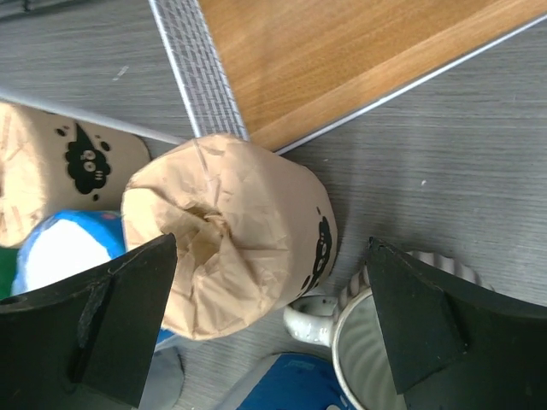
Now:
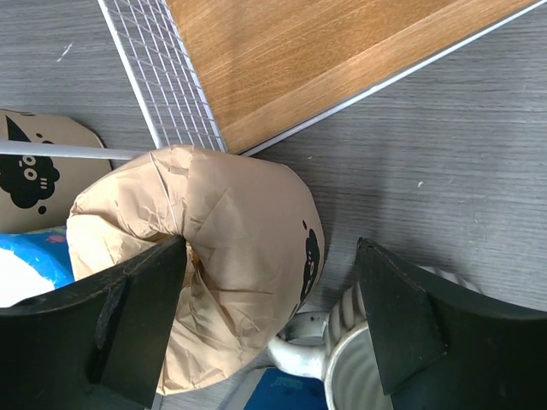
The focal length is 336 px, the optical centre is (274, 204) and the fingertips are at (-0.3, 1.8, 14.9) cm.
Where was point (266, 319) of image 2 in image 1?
[282, 272]
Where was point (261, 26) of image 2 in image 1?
[286, 49]
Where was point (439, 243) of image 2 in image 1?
[442, 235]
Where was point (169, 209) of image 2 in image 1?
[207, 183]
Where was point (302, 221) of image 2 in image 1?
[317, 207]
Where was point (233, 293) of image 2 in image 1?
[256, 250]
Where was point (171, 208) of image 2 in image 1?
[208, 183]
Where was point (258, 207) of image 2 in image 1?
[278, 184]
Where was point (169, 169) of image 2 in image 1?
[209, 151]
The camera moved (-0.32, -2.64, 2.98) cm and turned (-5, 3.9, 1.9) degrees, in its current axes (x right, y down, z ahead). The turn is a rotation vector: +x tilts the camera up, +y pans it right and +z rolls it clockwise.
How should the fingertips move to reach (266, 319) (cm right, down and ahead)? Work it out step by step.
In image 1: (282, 272)
Lens distortion: small
Corrected for the turn = (282, 272) rotated by (5, -3.9, -1.9) degrees = (261, 242)
Disparity in y = 242 - 319 = -77 px
Pixels from centre = 242 - 204 = 38 px
Depth = (focal length * move down - pixels from centre * move ahead) / disparity = (336 * (-2.64) - 38 * 2.98) / (-77) = (-887.04 - 113.24) / (-77) = -1000.28 / (-77) = 13.0 cm
Right of the camera = (x - centre x) * depth / focal length = (266 - 274) * 13.0 / 336 = -0.3 cm
Down from the camera = (y - centre y) * depth / focal length = (319 - 204) * 13.0 / 336 = 4.4 cm
Offset = (right, down, depth) - fingertips = (-0.3, 4.4, 13.0) - (-0.3, 1.8, 14.9) = (0.0, 2.6, -1.9) cm
Between the fingers? maybe
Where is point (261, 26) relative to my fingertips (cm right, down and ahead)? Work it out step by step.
In image 1: (286, 49)
Lens distortion: small
Corrected for the turn = (286, 49) rotated by (5, -3.9, -1.9) degrees = (257, 12)
Disparity in y = 12 - 26 = -14 px
Pixels from centre = 12 - 204 = -192 px
Depth = (focal length * move down - pixels from centre * move ahead) / disparity = (336 * (-2.64) - (-192) * 2.98) / (-14) = (-887.04 - (-572.16)) / (-14) = -314.88 / (-14) = 22.5 cm
Right of the camera = (x - centre x) * depth / focal length = (261 - 274) * 22.5 / 336 = -0.9 cm
Down from the camera = (y - centre y) * depth / focal length = (26 - 204) * 22.5 / 336 = -11.9 cm
Offset = (right, down, depth) - fingertips = (-0.9, -11.9, 22.5) - (-0.3, 1.8, 14.9) = (-0.6, -13.7, 7.6) cm
Between the fingers? no
